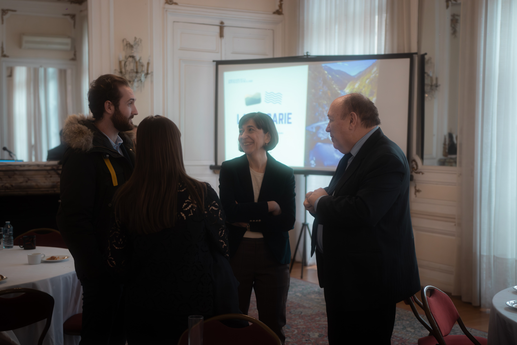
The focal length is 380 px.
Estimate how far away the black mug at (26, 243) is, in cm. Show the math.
Edges: (18, 242), (35, 242)
Real size ≈ 12.2 cm
Size in the image = 35 − 18 = 17 px
Distance = focal length × real size / size in the image = 380 × 12.2 / 17 = 272.7 cm
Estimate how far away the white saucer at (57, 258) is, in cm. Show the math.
Edges: (42, 259), (68, 258)
Real size ≈ 16.8 cm
Size in the image = √((68 − 42)² + (259 − 258)²) = 26 px
Distance = focal length × real size / size in the image = 380 × 16.8 / 26 = 245.5 cm
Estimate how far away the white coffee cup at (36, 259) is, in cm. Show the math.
Edges: (27, 256), (44, 255)
Real size ≈ 10.5 cm
Size in the image = √((44 − 27)² + (256 − 255)²) = 17 px
Distance = focal length × real size / size in the image = 380 × 10.5 / 17 = 234.7 cm
